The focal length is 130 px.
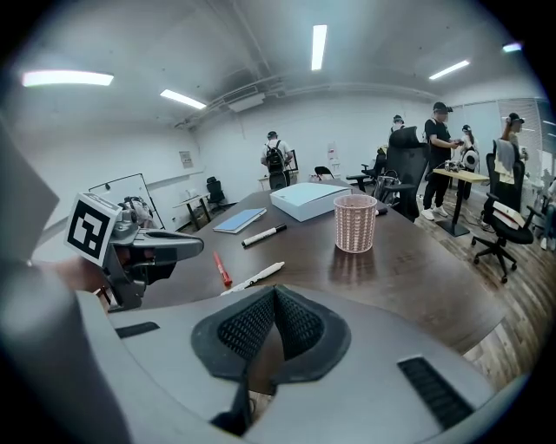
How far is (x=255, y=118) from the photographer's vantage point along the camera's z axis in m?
3.28

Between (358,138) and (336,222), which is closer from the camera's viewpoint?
(336,222)

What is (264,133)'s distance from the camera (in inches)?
134.85

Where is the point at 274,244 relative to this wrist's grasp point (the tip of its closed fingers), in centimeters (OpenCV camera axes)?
(0.1, 1.0, 24.1)

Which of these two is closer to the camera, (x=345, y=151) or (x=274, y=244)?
(x=274, y=244)

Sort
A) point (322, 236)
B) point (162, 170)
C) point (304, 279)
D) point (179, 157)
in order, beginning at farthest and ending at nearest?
point (179, 157), point (162, 170), point (322, 236), point (304, 279)

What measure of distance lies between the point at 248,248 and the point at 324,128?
157.08 inches

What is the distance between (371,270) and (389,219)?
0.22 m

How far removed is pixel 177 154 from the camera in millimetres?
3295

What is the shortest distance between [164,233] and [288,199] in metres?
0.40

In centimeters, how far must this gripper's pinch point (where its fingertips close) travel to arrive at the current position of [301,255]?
18.6

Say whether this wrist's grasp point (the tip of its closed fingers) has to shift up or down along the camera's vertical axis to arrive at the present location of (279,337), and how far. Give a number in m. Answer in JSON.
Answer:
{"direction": "down", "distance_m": 0.098}

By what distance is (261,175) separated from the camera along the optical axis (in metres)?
3.90

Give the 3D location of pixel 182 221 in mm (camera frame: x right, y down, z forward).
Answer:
(-2862, 26, 3525)

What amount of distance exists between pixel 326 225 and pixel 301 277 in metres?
0.21

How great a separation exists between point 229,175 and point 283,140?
6.716 ft

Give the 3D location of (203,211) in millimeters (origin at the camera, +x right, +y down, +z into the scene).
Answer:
(-2271, -299, 3793)

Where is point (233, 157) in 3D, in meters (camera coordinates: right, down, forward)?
(-1.384, -2.034, 3.859)

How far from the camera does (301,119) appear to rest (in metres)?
3.08

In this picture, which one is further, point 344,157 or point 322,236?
point 344,157

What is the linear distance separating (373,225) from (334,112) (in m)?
4.17

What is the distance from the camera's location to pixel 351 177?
46.41 inches

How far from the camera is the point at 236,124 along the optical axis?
3440 mm

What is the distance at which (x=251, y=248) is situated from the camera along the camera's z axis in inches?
13.86

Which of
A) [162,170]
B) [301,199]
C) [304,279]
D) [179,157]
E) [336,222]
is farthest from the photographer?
[179,157]

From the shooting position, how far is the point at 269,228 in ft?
1.45

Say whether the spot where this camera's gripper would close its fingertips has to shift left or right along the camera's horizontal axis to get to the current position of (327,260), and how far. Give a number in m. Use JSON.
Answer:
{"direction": "right", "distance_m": 0.110}
